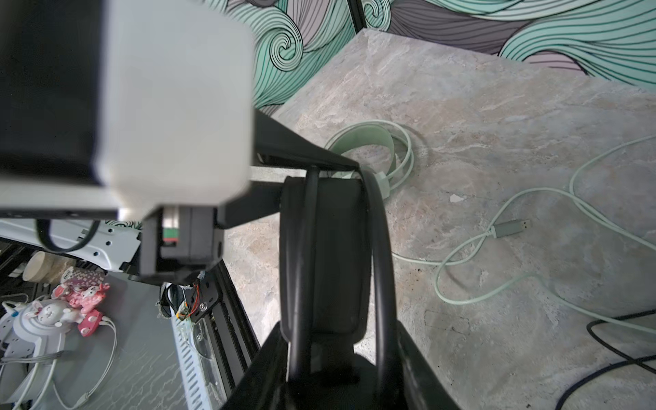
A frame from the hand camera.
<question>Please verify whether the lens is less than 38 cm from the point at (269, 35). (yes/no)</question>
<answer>no</answer>
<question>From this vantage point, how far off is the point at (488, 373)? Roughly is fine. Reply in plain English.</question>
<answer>From the viewpoint of this photo, the point at (488, 373) is 28 cm away.</answer>
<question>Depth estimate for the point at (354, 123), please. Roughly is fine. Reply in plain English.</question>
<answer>Looking through the camera, the point at (354, 123) is about 55 cm away.</answer>
